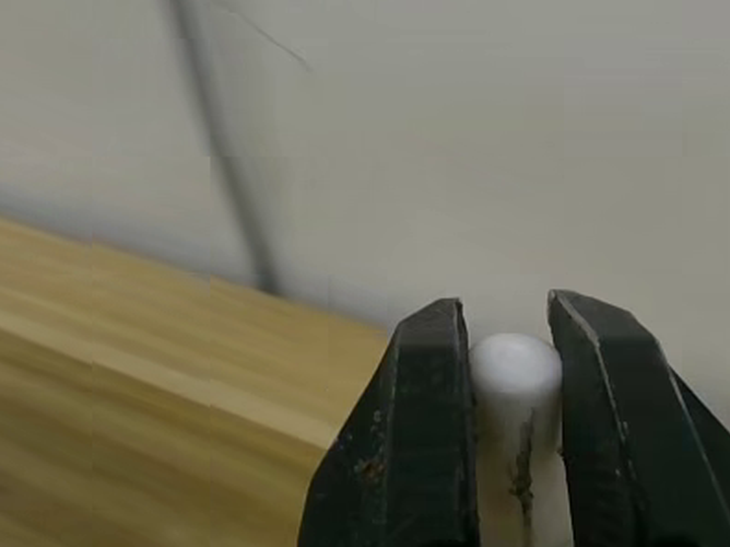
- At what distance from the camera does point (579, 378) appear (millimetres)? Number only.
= 81
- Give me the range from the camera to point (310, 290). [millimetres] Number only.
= 275
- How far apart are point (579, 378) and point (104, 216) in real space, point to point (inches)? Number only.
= 10.4
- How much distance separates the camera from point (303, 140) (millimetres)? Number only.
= 231
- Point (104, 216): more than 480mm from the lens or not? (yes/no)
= no
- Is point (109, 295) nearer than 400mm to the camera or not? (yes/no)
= yes
